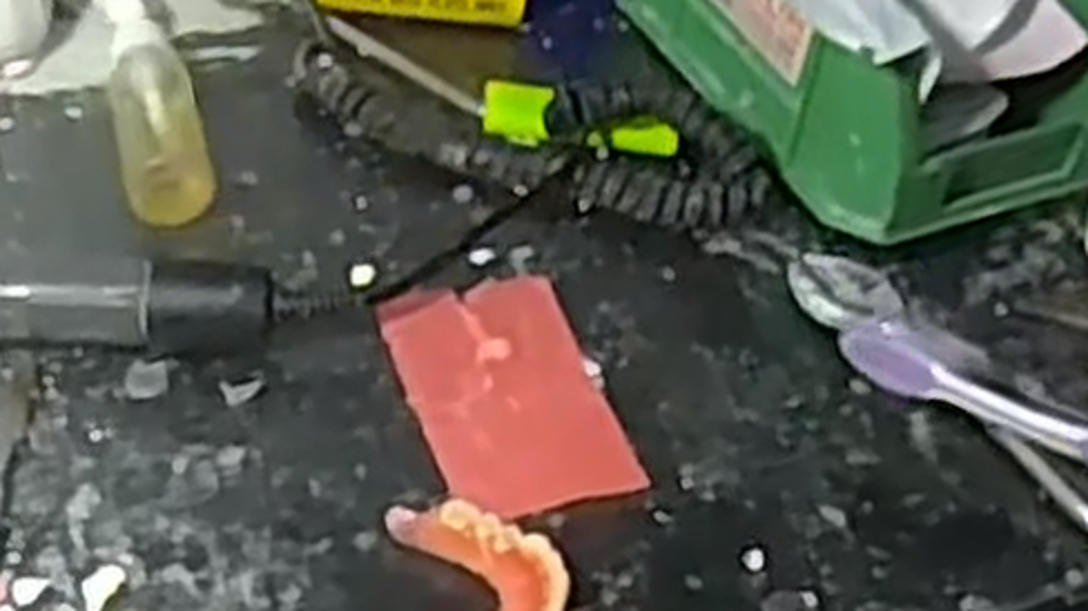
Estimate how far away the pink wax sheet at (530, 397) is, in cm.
51.8
